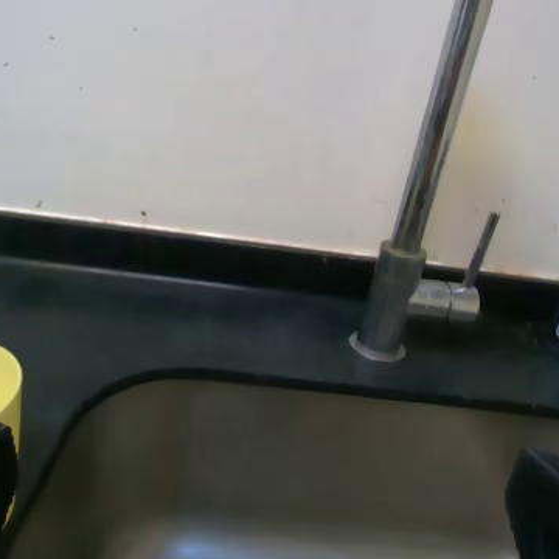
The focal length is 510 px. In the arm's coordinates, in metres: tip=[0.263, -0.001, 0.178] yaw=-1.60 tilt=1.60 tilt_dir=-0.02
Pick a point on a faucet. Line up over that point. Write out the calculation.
Faucet: pixel (404, 295)
Going straight down, the gripper lands: below the image
Gap right in the image ≈ 0.120 m
Gap up in the image ≈ 0.291 m
Image right, in the arm's axes = (cos(yaw), sin(yaw)) = (cos(-1.60), sin(-1.60)) = (-0.029, -1.000)
Image up, in the arm's axes = (-sin(yaw), cos(yaw)) = (1.000, -0.029)
Move = gap right × image right + gap up × image up = 0.120 × (-0.029, -1.000) + 0.291 × (1.000, -0.029) = (0.288, -0.128) m
New position = tip + move = (0.263, -0.001) + (0.288, -0.128) = (0.551, -0.129) m
Length of the move = √(0.288² + (-0.128)²) = 0.315 m
Lined up already (within 0.02 m)? 0.315 ≥ 0.02, so no
